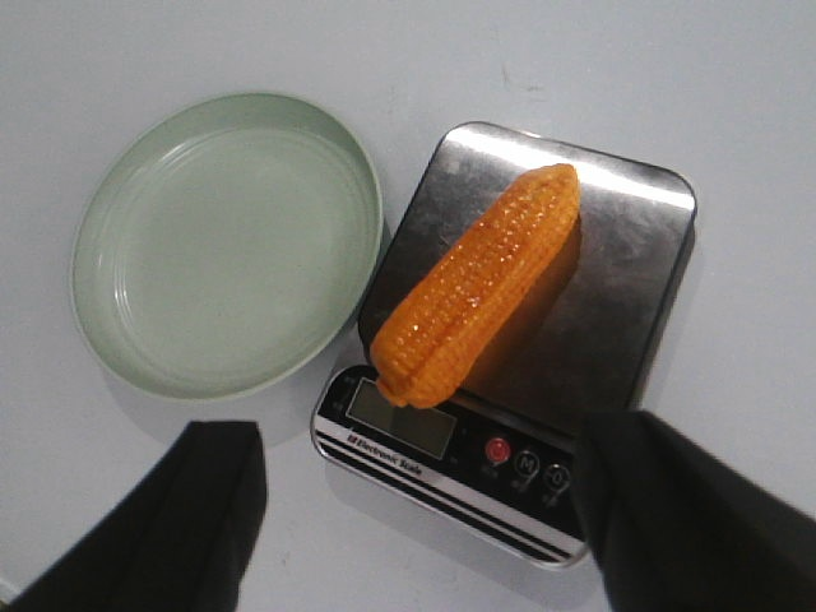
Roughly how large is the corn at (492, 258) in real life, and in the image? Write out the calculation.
Actual size ≈ 13.4 cm
Edge pixels: (387, 399), (563, 165)
Size in the image = √((563 − 387)² + (399 − 165)²) = 293 px
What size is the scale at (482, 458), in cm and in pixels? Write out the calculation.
Actual size ≈ 19.5 cm
Edge pixels: (438, 512), (566, 144)
Size in the image = √((566 − 438)² + (512 − 144)²) = 390 px
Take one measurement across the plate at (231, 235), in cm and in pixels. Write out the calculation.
Actual size ≈ 19.4 cm
Edge pixels: (108, 366), (346, 128)
Size in the image = √((346 − 108)² + (366 − 128)²) = 337 px
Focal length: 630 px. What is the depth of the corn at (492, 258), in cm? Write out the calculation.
Depth = focal length × actual size / size in the image = 630 × 13.4 / 293 = 28.8 cm
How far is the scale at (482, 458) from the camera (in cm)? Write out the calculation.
Depth = focal length × actual size / size in the image = 630 × 19.5 / 390 = 31.5 cm
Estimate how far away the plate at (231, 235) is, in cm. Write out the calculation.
Depth = focal length × actual size / size in the image = 630 × 19.4 / 337 = 36.3 cm
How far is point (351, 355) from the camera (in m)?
0.332
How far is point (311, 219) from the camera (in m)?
0.383
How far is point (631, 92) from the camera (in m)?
0.370
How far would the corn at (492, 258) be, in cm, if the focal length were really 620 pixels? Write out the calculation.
Depth = focal length × actual size / size in the image = 620 × 13.4 / 293 = 28.4 cm
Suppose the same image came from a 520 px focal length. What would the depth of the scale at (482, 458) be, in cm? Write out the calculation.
Depth = focal length × actual size / size in the image = 520 × 19.5 / 390 = 26.0 cm
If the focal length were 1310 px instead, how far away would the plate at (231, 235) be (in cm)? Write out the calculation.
Depth = focal length × actual size / size in the image = 1310 × 19.4 / 337 = 75.4 cm
